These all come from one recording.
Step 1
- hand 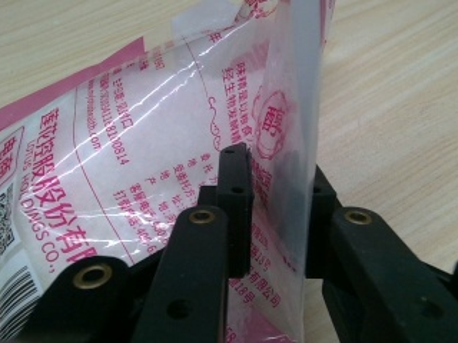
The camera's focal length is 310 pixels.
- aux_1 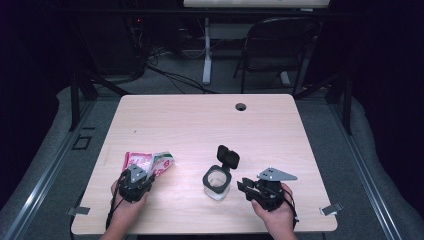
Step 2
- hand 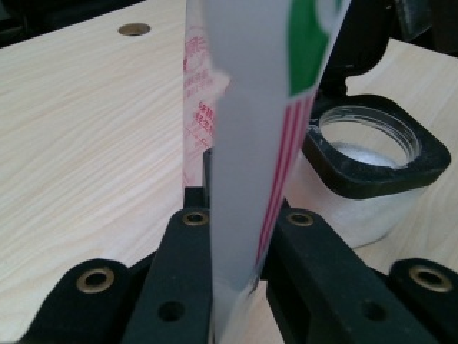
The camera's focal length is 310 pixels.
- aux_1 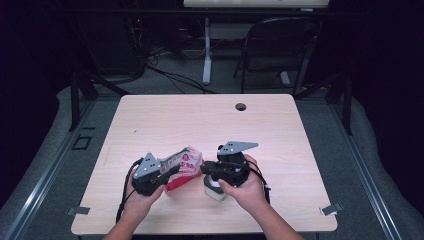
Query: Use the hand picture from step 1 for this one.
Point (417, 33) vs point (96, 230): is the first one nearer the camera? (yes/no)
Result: No
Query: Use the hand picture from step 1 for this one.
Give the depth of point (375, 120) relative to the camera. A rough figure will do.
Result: About 0.14m
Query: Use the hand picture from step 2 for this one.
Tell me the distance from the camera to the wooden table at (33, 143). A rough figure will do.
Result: About 0.28m
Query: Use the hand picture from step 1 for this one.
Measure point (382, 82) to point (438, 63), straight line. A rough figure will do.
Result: About 0.03m
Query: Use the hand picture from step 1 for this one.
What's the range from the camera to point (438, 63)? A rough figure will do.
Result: About 0.15m
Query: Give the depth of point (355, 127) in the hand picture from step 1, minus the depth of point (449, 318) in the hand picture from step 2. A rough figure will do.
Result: 0.08m
